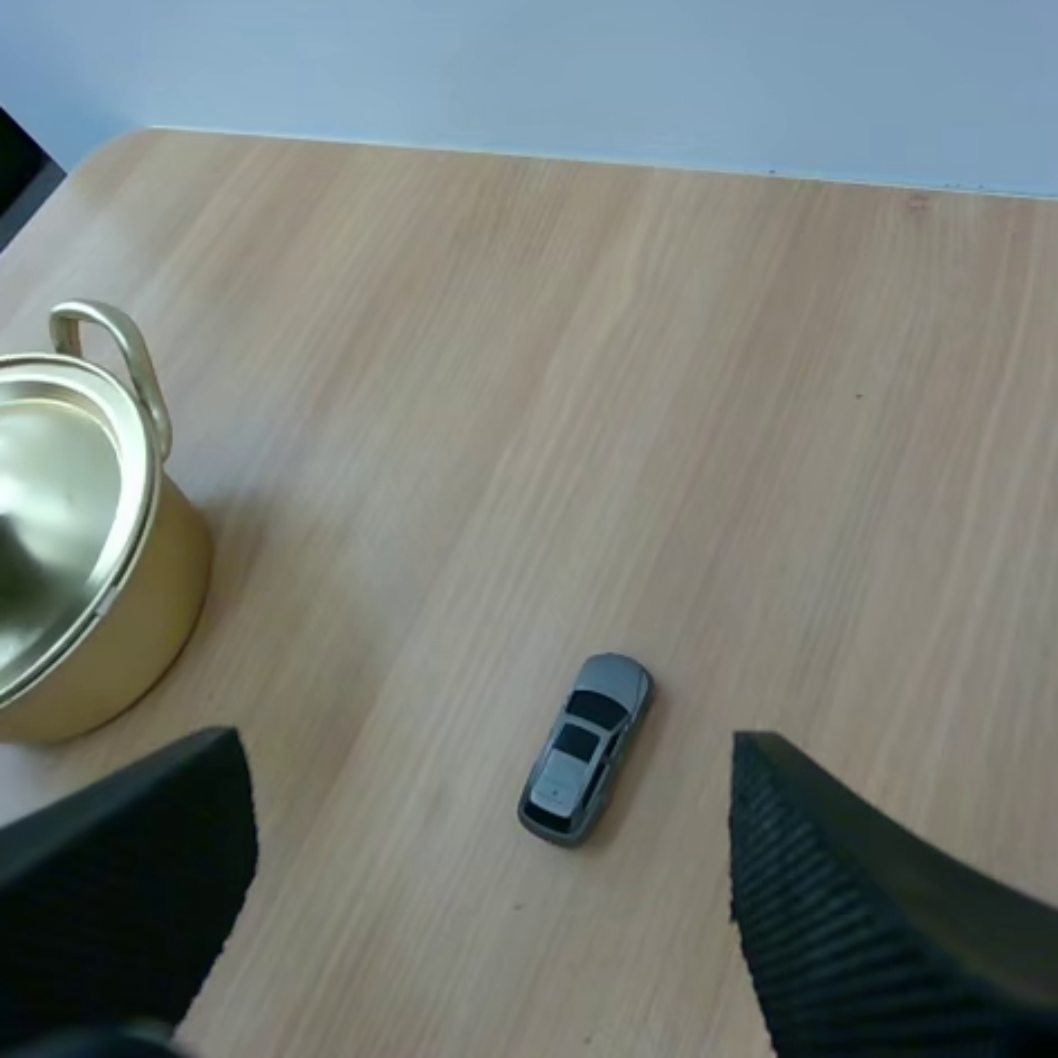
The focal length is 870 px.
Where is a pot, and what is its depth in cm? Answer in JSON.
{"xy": [36, 563], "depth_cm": 32.3}
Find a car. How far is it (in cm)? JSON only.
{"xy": [570, 783], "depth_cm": 28.5}
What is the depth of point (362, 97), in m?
0.49
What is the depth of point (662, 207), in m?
0.43
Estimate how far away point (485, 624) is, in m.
0.35
